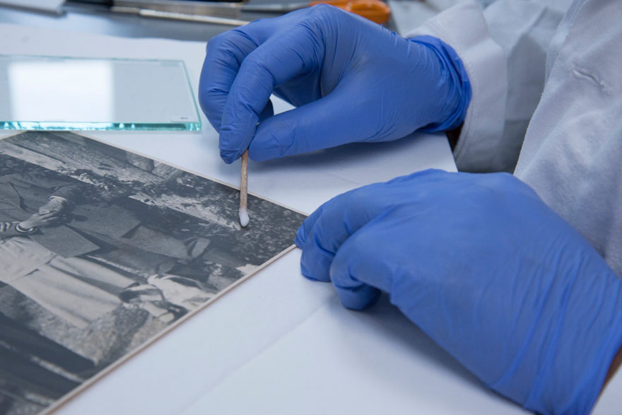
(1) Tell me if the blue latex glove at (326,83) is wider than 4 cm.
1) No
2) Yes
Solution: 2) Yes
(2) How much is the distance from the blue latex glove at (326,83) to the wooden swab stick at (244,191)?
1) 2.5 cm
2) 9.8 cm
3) 6.2 cm
4) 3.9 cm
Solution: 2) 9.8 cm
(3) Camera distance of the blue latex glove at (326,83)?
1) 49.0 cm
2) 119.6 cm
3) 31.4 cm
4) 76.6 cm
Solution: 1) 49.0 cm
